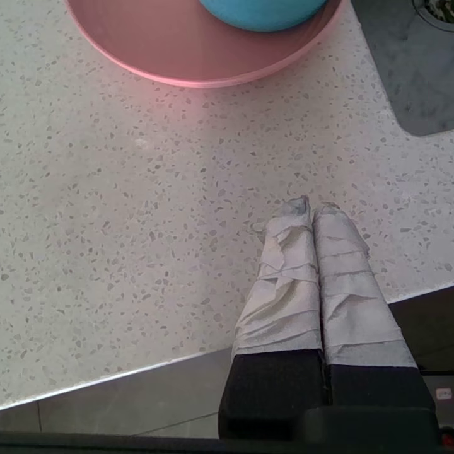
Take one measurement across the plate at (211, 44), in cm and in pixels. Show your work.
Actual span ≈ 14.7 cm
Edges: (91, 44), (316, 44)
Span in pixels = 316 − 91 = 225 px
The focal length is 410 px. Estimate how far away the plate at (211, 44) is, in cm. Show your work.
Depth = focal length × actual span ÷ span in pixels = 410 × 14.7 ÷ 225 = 26.8 cm
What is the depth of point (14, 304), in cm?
25.1
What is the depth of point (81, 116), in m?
0.287
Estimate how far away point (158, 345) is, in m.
0.246
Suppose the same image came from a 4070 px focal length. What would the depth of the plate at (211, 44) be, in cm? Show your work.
Depth = focal length × actual span ÷ span in pixels = 4070 × 14.7 ÷ 225 = 265.9 cm
